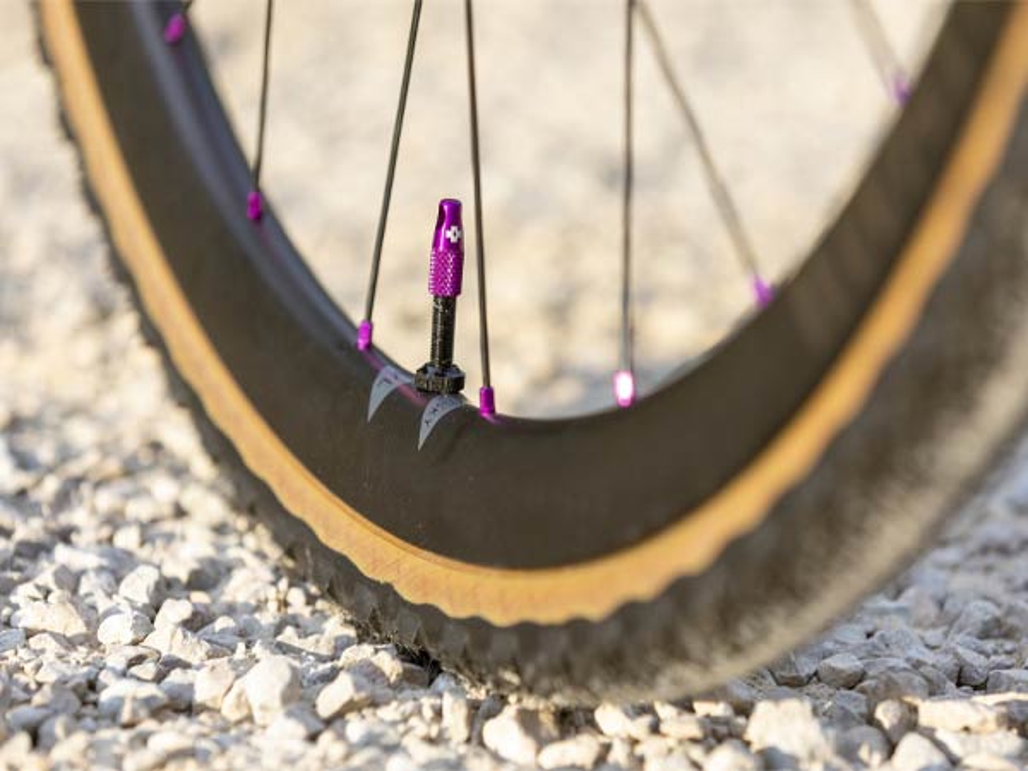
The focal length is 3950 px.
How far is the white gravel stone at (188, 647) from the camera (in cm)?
96.6
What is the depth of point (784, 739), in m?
0.911
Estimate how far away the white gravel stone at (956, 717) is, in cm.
92.7
